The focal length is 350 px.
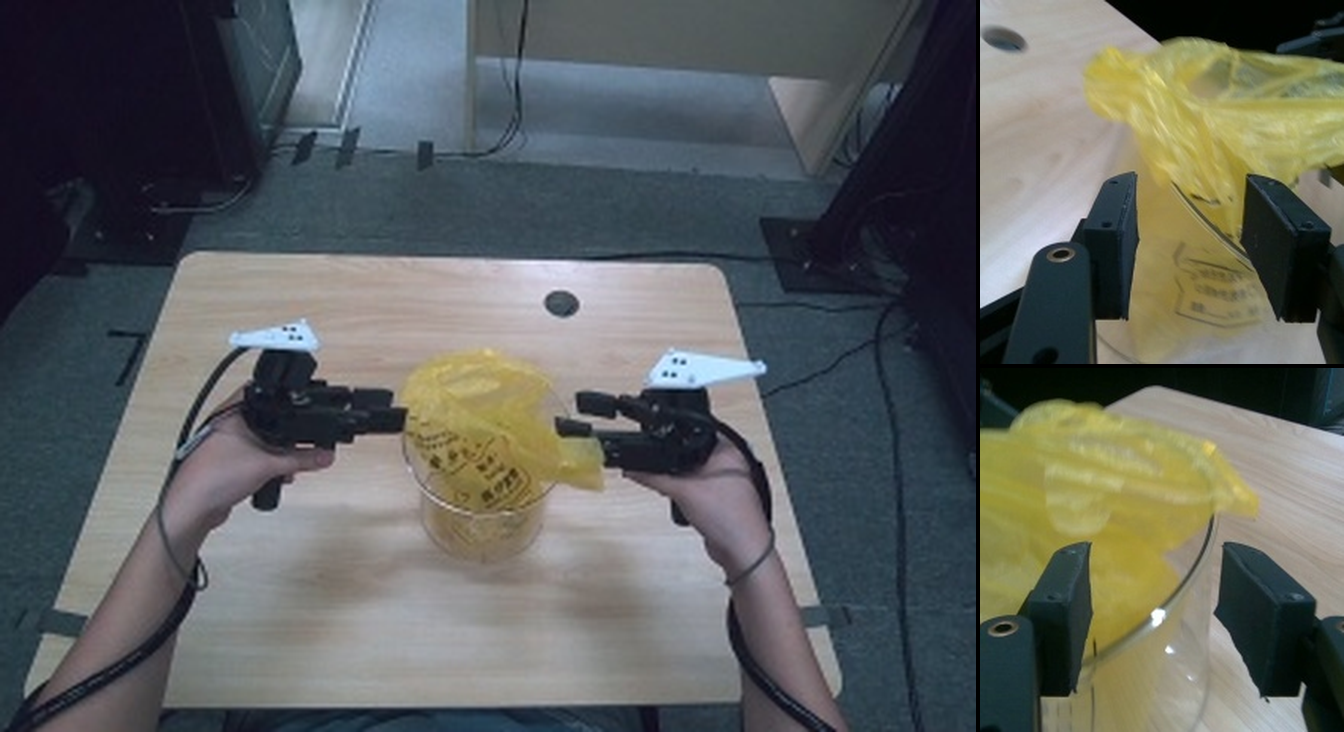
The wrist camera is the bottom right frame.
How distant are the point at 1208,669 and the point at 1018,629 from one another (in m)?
0.217

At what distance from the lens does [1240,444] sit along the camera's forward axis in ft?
1.532

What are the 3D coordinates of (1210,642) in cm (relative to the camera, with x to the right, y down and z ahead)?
(3.7, 7.2, 27.2)

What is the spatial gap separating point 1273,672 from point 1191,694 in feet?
0.606

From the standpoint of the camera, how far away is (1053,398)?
44.65 inches

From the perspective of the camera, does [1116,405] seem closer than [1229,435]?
No

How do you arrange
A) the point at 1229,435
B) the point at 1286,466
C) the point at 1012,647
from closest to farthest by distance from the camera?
the point at 1012,647
the point at 1286,466
the point at 1229,435

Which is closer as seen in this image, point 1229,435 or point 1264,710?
point 1264,710

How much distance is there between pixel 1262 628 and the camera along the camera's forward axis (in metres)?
0.078

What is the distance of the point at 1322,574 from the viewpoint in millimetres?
302

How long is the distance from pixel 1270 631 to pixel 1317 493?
33.9 centimetres

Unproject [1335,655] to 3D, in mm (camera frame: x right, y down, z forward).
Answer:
(29, 18, 62)

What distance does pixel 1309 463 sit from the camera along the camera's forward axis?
414mm

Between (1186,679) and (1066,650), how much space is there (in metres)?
0.198

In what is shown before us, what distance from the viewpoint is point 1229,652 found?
265mm

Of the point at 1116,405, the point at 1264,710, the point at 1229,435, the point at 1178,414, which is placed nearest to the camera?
the point at 1264,710

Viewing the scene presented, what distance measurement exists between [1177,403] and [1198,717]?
1.668ft

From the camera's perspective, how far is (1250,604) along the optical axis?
8.4 cm

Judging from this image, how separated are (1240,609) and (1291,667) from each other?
0.018 m

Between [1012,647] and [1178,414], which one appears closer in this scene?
[1012,647]

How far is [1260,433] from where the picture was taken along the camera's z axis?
1.567 feet

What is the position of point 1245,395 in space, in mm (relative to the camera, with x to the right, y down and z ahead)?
(337, -634, 1444)

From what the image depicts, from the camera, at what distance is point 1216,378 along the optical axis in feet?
4.762
